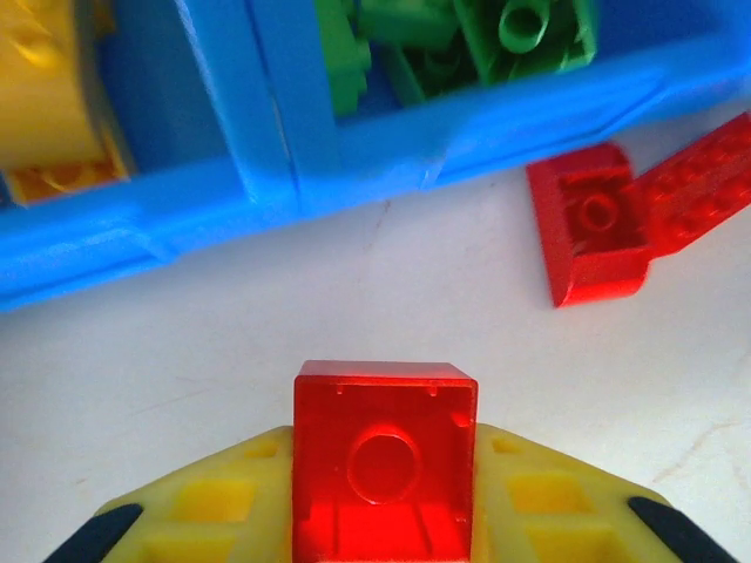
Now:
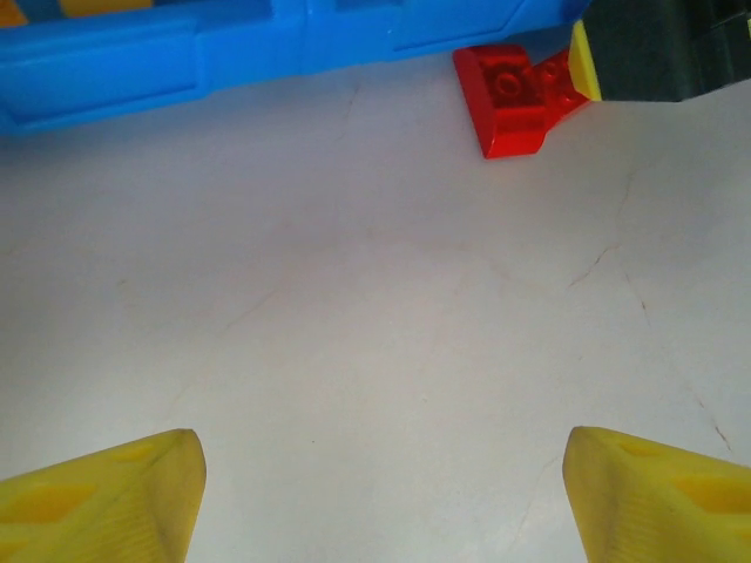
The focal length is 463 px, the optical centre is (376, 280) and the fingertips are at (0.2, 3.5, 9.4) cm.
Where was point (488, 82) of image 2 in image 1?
[569, 214]
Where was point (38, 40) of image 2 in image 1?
out of view
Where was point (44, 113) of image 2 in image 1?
out of view
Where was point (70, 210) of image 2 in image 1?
[17, 389]
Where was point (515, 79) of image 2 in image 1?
[610, 202]
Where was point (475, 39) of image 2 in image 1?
[558, 148]
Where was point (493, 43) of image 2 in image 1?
[585, 148]
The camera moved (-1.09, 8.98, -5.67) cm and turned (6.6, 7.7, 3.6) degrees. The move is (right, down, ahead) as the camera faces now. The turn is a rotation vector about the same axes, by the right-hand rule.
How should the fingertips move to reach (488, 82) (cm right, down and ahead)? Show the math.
Match in image 1: (569, 214)
Lens distortion: small
Without the rotation = (569, 214) rotated by (-6.6, -7.7, -3.6) degrees = (495, 260)
Parallax in y = 260 − 82 = 178 px
Pixels from centre = 260 − 280 = -20 px
Depth = (focal length × move down − pixels from centre × move ahead) ÷ parallax = (463 × 8.98 − (-20) × (-5.67)) ÷ 178 = (4157.74 − 113.4) ÷ 178 = 4044.34 ÷ 178 = 22.7 cm
Right of the camera = (x − centre x) × depth ÷ focal length = (488 − 376) × 22.7 ÷ 463 = 5.5 cm
Down from the camera = (y − centre y) × depth ÷ focal length = (82 − 280) × 22.7 ÷ 463 = -9.7 cm
From the fingertips = (right, down, depth) − fingertips = (5.5, -9.7, 22.7) − (0.2, 3.5, 9.4) = (5.3, -13.2, 13.3) cm
Between the fingers? no
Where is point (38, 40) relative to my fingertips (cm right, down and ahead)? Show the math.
Match in image 1: out of view, so can't triangulate
Depth ≈ 14.4 cm
Right of the camera ≈ -10.6 cm
Down from the camera ≈ -7.6 cm
From the fingertips = (right, down, depth) − fingertips = (-10.6, -7.6, 14.4) − (0.2, 3.5, 9.4) = (-10.8, -11.1, 5.0) cm
Between the fingers? no
